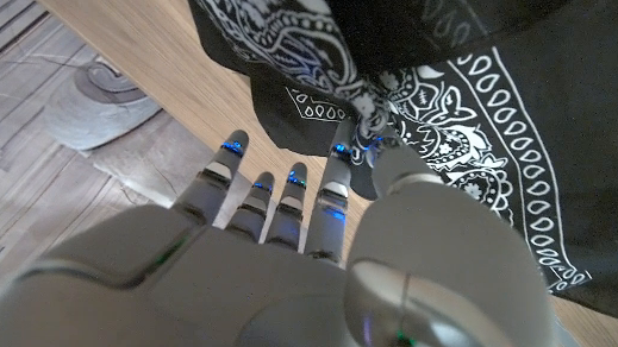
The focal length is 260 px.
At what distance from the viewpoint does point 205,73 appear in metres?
0.242

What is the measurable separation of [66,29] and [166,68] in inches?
6.83

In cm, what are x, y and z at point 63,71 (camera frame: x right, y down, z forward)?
(-29.0, -11.1, 32.2)

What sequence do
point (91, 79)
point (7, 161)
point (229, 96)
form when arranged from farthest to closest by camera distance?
point (91, 79) > point (7, 161) > point (229, 96)

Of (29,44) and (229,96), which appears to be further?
(29,44)

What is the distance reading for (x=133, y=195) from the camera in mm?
333

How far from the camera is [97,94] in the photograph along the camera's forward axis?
0.336m

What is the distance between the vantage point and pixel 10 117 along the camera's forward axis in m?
0.294

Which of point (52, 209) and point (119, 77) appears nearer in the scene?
point (52, 209)

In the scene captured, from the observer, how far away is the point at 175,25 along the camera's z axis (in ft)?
0.701

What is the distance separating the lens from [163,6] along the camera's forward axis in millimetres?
204

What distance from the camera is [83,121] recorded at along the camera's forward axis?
0.324 metres

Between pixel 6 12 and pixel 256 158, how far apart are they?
311 mm

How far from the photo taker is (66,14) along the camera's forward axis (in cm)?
28.9

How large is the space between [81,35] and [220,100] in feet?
0.614

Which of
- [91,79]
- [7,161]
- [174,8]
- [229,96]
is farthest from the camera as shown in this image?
[91,79]

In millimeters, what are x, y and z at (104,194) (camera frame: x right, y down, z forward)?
(-245, 24, 321)

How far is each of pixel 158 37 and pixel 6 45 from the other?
0.214 meters

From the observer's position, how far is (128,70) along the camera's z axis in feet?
1.042

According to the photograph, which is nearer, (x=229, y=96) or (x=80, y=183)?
(x=229, y=96)

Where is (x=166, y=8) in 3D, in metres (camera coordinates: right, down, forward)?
(-0.107, -0.114, 0.205)

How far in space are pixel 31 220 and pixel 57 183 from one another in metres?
0.042

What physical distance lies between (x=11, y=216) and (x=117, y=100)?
0.159 meters
